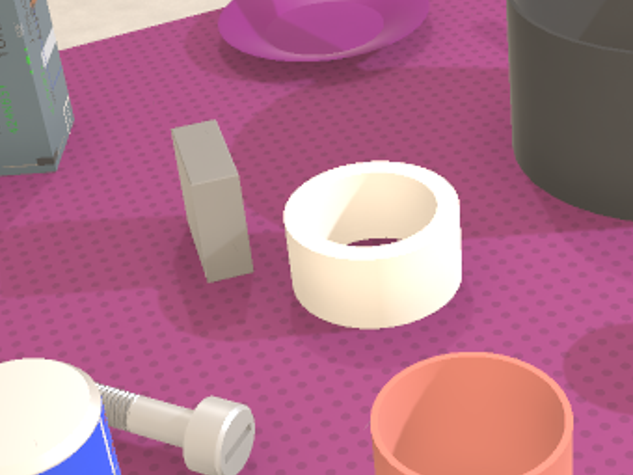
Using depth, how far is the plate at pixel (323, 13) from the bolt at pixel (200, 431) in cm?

52.1 cm or so.

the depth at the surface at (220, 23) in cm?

About 103.9 cm.

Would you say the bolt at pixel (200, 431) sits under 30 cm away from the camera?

no

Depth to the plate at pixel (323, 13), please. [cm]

106.6 cm or so.

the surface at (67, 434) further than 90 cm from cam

no

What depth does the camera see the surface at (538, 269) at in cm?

About 76.3 cm.

